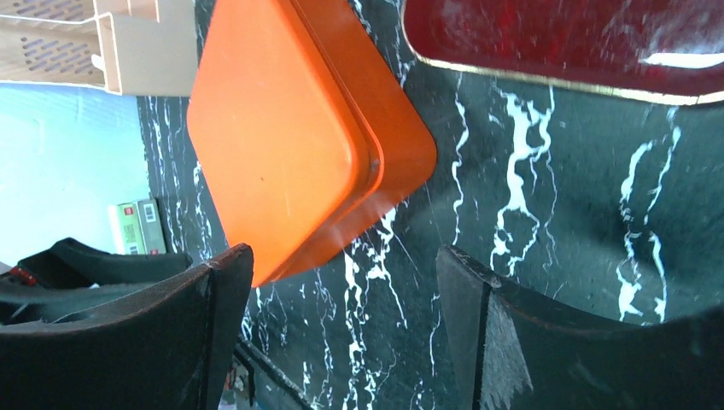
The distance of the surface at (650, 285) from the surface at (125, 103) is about 790 mm.
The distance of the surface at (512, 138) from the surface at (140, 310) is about 188 mm.
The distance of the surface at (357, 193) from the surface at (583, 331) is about 158 mm.
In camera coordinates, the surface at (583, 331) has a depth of 53 mm.
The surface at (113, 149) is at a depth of 675 mm.
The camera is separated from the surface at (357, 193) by 204 mm.
